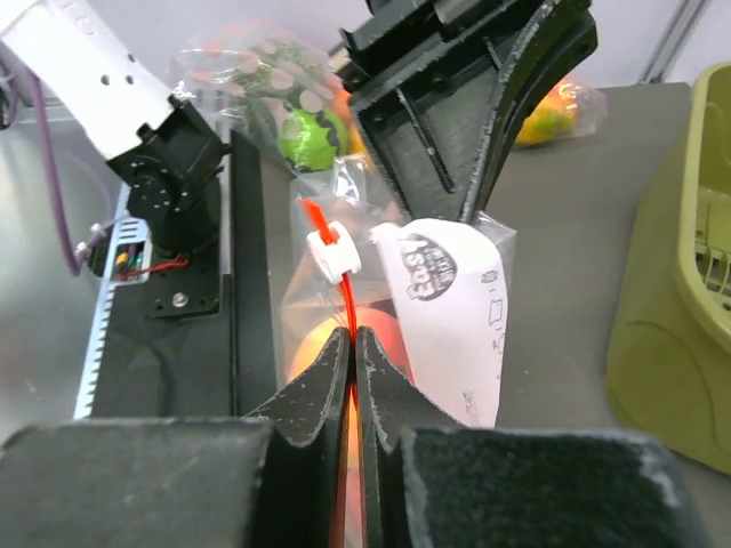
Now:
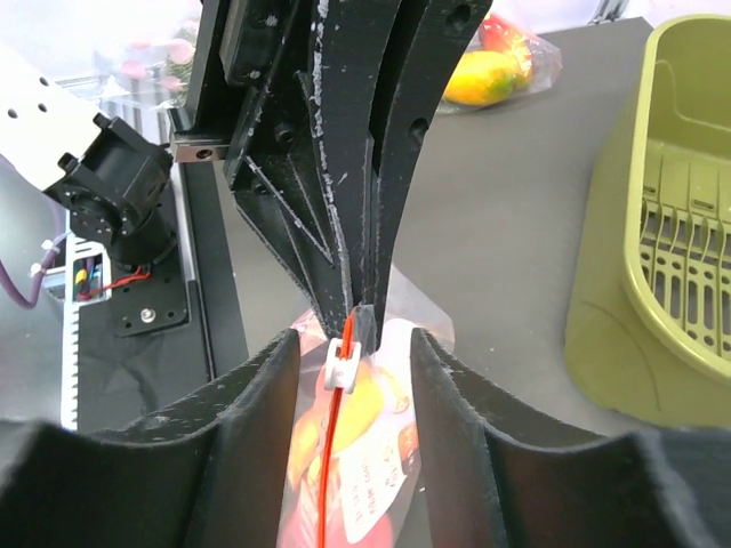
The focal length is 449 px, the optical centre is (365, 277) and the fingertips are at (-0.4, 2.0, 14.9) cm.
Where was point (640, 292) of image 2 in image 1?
[696, 291]
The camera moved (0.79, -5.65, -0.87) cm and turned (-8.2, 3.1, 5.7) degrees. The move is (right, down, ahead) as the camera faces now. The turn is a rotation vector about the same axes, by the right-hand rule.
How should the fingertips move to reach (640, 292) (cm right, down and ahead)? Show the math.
In image 1: (696, 291)
Lens distortion: small
Without the rotation = (696, 291) rotated by (8.2, -3.1, -5.7) degrees = (660, 196)
Disparity in y = 196 - 292 = -96 px
Pixels from centre = 196 - 277 = -81 px
Depth = (focal length × move down - pixels from centre × move ahead) / disparity = (449 × (-5.65) - (-81) × (-0.87)) / (-96) = (-2536.85 - 70.47) / (-96) = -2607.32 / (-96) = 27.2 cm
Right of the camera ≈ 16.9 cm
Down from the camera ≈ 0.9 cm
From the fingertips = (right, down, depth) - fingertips = (16.9, 0.9, 27.2) - (-0.4, 2.0, 14.9) = (17.3, -1.1, 12.3) cm
Between the fingers? no
